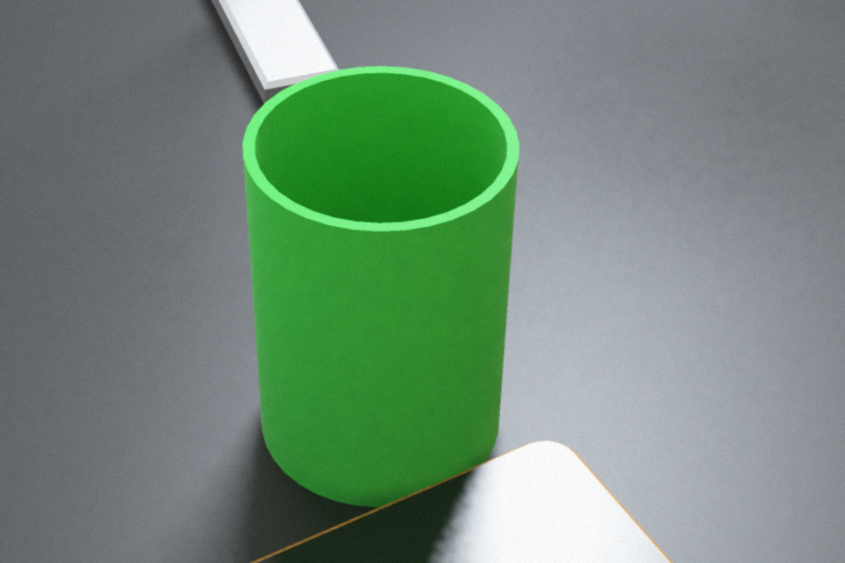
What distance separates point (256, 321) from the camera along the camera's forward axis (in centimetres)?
44.4

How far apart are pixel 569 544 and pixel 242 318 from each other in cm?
13.9

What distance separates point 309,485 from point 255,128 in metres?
0.106

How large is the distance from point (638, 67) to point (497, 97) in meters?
0.060

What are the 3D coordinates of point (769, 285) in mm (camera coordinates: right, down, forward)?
(115, 1, 531)

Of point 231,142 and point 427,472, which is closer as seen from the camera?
point 427,472

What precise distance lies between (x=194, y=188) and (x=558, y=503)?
192 millimetres

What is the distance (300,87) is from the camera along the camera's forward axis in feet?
1.425

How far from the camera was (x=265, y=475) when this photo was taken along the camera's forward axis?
464 mm

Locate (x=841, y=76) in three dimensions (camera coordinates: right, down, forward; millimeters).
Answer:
(163, -80, 626)

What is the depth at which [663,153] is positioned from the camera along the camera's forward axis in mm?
585

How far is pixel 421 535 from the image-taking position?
17.24 inches

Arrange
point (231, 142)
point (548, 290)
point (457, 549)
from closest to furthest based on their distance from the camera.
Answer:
point (457, 549), point (548, 290), point (231, 142)

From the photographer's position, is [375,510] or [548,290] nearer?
[375,510]

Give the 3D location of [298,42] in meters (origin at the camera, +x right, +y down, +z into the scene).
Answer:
(-0.047, -0.092, 0.614)

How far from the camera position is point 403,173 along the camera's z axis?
46.3 cm

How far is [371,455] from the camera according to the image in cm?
44.2

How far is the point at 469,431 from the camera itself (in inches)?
17.75

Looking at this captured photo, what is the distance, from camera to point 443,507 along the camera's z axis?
0.446 meters

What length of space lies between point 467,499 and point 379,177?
9.6 cm

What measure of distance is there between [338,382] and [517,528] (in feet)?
0.214

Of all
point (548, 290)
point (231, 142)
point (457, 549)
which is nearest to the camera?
point (457, 549)
